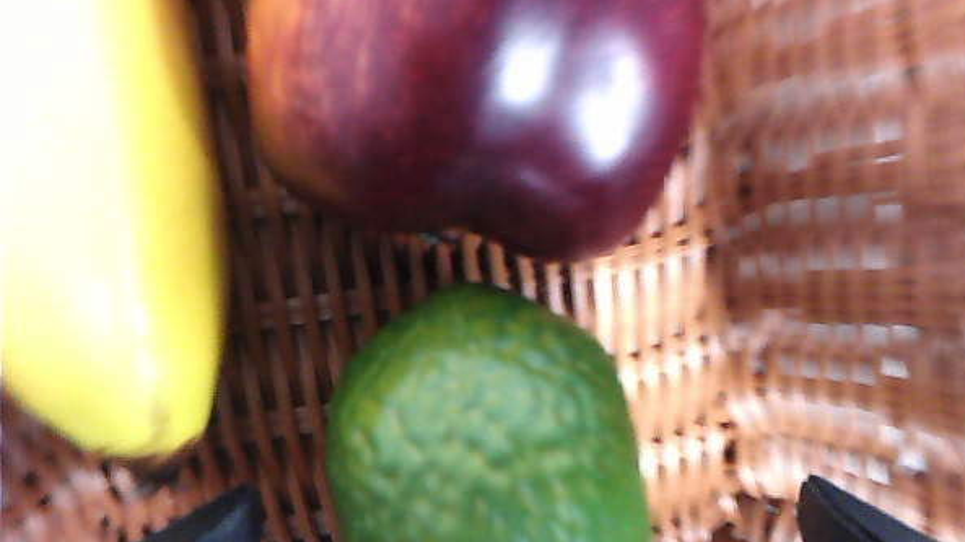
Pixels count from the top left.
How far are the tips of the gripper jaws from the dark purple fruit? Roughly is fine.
Around 69 millimeters
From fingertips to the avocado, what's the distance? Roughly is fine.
Around 26 millimeters
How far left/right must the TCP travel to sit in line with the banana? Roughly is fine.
60 millimeters left
